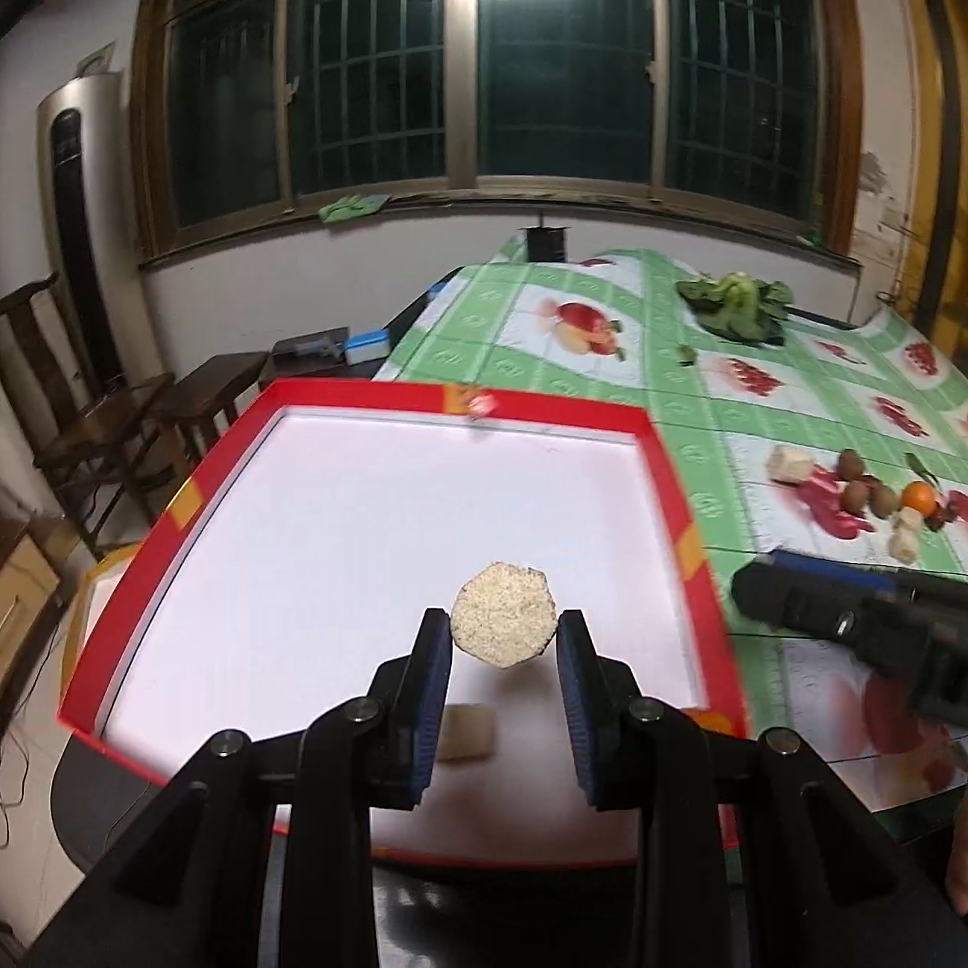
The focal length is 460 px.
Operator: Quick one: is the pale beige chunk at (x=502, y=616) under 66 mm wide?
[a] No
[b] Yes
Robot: [b]
